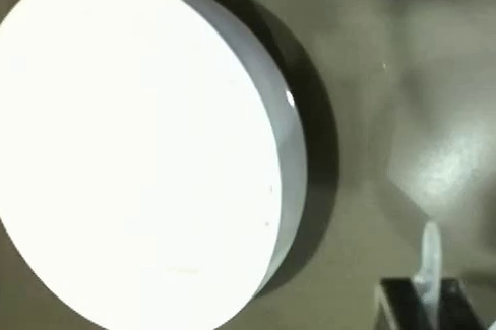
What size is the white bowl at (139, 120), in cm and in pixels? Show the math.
Physical size ≈ 16.3 cm
Opposite edges: (6, 16), (268, 278)
Apparent size = sqrt((268 - 6)^2 + (278 - 16)^2) = 371 px
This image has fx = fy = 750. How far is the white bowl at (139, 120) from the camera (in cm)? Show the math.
Distance = focal length * physical size / apparent size = 750 * 16.3 / 371 = 33.0 cm
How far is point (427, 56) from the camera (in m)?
0.319
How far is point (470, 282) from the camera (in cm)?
34.6
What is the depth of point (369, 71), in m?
0.333
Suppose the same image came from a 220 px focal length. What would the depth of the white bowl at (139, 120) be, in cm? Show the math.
Distance = focal length * physical size / apparent size = 220 * 16.3 / 371 = 9.7 cm
